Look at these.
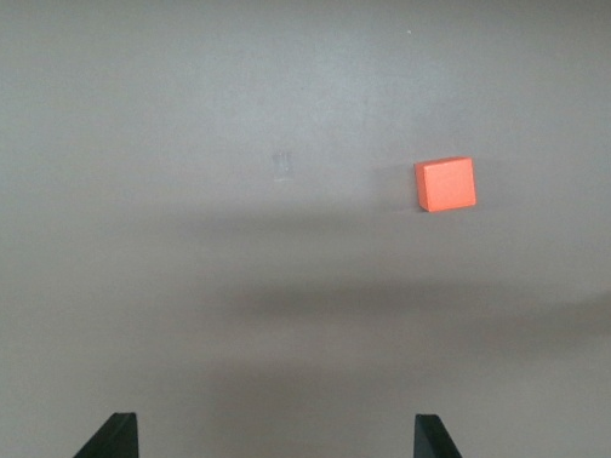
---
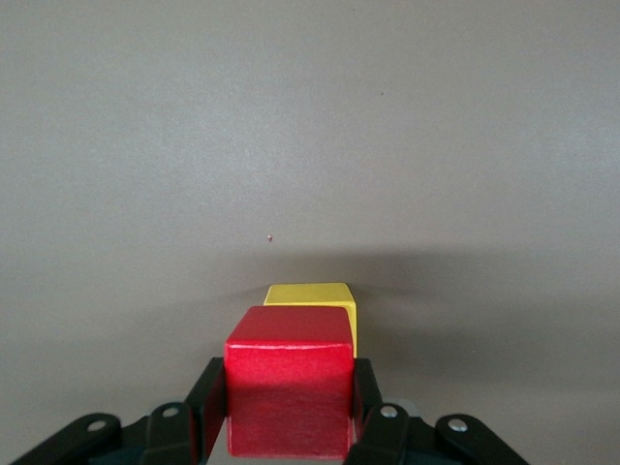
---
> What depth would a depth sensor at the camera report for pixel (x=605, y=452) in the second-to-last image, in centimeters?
58 cm
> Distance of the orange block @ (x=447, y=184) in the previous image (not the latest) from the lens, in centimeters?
48 cm
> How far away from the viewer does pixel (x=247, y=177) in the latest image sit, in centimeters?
23 cm
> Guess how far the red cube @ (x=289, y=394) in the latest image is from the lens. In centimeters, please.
15 cm
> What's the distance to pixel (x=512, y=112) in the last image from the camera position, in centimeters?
23 cm
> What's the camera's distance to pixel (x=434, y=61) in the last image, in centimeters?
23 cm
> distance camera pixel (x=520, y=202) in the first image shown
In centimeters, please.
53 cm
